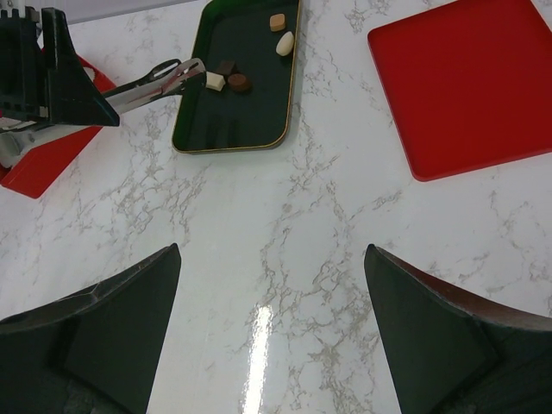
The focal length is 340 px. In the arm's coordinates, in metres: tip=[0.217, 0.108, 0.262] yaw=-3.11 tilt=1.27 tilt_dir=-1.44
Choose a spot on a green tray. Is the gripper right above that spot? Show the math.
Green tray: pixel (227, 120)
Going straight down, the gripper lands at: (343, 309)
Gap right in the image ≈ -0.148 m
Gap up in the image ≈ 0.283 m
Image right, in the arm's axes = (cos(yaw), sin(yaw)) = (cos(-3.11), sin(-3.11)) = (-1.000, -0.032)
Image up, in the arm's axes = (-sin(yaw), cos(yaw)) = (0.032, -1.000)
Move = gap right × image right + gap up × image up = -0.148 × (-1.000, -0.032) + 0.283 × (0.032, -1.000) = (0.157, -0.278) m
Goal = tip + move = (0.217, 0.108) + (0.157, -0.278) = (0.374, -0.170) m
Distance to move = √(0.157² + (-0.278)²) = 0.319 m
Lined up (within 0.02 m)? 0.319 ≥ 0.02, so no
